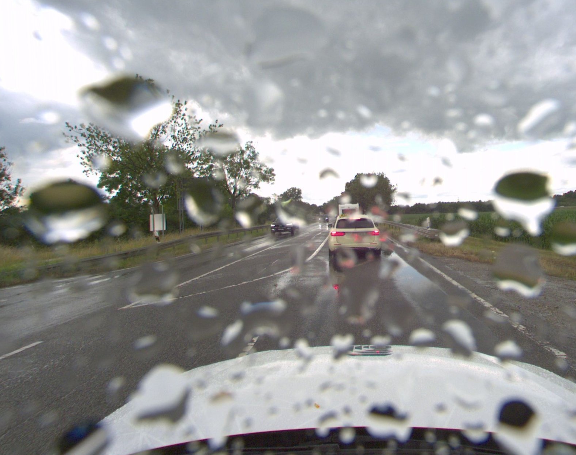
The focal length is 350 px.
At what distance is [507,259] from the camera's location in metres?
9.29

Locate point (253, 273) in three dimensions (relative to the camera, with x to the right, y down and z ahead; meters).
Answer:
(-0.81, 1.19, 9.75)

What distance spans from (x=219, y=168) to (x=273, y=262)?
31.7 metres

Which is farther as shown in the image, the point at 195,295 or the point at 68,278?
the point at 68,278

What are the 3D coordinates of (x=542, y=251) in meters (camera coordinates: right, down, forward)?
(11.91, 1.15, 14.74)

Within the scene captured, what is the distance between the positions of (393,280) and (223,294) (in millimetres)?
3567

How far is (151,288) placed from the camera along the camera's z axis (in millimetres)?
8932

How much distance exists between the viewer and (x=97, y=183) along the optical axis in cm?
4786

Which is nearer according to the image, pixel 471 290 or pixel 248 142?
pixel 471 290

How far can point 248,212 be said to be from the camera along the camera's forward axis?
77.1 metres

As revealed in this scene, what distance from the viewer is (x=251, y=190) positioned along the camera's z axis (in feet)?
144

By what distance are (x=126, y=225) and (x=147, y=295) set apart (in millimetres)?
41313

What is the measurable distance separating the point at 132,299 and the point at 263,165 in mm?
35738

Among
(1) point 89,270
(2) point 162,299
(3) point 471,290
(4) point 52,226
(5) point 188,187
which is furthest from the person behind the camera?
(4) point 52,226

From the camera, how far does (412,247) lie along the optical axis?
565 inches

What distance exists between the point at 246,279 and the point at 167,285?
1783 mm

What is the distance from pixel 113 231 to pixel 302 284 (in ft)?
140

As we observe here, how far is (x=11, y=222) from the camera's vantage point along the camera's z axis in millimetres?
37983

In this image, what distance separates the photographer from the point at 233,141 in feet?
135

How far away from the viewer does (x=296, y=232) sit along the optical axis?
3140 centimetres

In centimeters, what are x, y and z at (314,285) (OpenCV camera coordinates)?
(61, 122, 764)

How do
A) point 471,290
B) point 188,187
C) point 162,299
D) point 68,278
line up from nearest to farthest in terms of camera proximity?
point 471,290 → point 162,299 → point 68,278 → point 188,187

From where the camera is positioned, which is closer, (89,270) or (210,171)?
(89,270)
